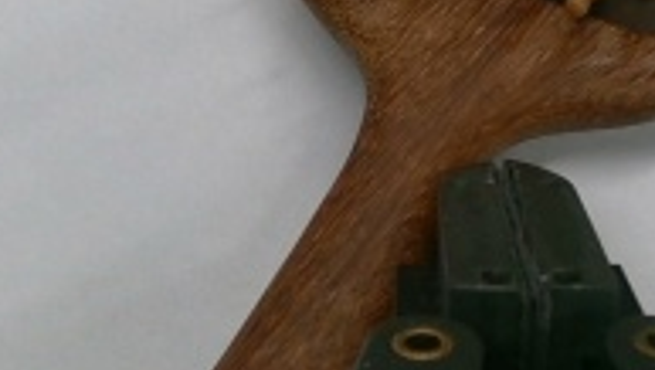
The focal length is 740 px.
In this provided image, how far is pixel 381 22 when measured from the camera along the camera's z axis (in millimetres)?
111

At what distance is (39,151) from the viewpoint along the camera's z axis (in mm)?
130

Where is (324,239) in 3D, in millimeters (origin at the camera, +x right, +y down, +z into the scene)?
(0, 7, 101)

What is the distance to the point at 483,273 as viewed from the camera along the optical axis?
7.1cm

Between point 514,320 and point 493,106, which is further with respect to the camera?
point 493,106

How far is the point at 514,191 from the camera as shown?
0.09m

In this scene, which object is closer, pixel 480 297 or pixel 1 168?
pixel 480 297

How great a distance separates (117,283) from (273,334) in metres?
0.04

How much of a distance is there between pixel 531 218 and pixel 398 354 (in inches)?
0.94

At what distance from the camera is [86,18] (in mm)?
139

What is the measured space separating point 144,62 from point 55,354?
5.1 centimetres

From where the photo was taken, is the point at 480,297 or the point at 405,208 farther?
the point at 405,208

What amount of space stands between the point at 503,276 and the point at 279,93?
6.8cm

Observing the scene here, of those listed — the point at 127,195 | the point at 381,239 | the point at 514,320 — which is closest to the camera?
the point at 514,320

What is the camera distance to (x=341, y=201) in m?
0.10

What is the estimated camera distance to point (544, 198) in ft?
0.27

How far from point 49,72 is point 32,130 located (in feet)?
0.04

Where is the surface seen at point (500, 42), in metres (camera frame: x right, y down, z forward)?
(0.026, -0.021, 0.107)

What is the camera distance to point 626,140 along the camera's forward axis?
0.12 m

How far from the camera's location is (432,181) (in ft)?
0.34

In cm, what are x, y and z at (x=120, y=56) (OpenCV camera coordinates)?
(-3.6, -2.3, 13.5)

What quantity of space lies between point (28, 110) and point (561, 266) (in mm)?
99

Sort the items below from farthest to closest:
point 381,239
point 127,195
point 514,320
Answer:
point 127,195
point 381,239
point 514,320
